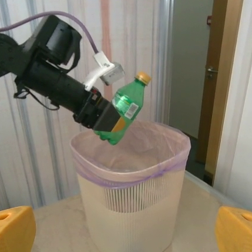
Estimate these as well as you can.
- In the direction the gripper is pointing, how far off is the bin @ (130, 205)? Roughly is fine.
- 11 in
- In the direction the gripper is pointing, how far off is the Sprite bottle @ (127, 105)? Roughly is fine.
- 14 in
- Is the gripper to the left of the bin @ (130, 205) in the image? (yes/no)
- Yes
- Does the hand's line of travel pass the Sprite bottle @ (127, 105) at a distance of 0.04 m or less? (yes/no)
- No
